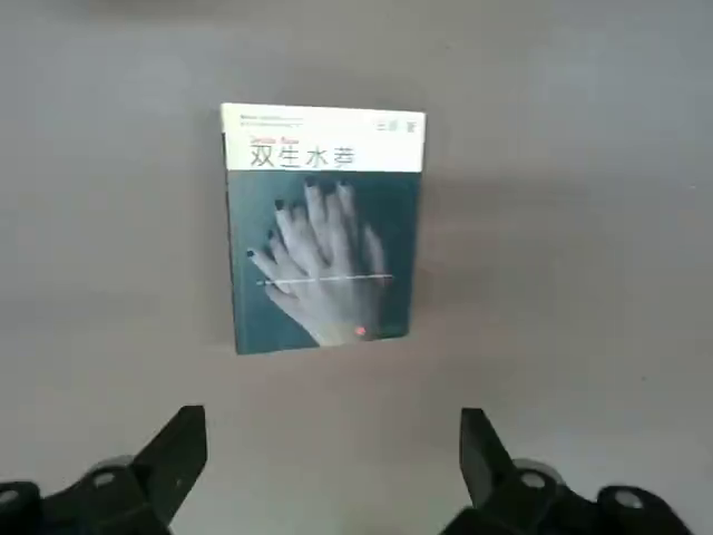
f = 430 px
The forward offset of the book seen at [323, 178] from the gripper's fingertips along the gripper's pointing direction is 22.2cm.
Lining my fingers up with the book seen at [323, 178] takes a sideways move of 2.5cm left.
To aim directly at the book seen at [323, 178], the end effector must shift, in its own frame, up.
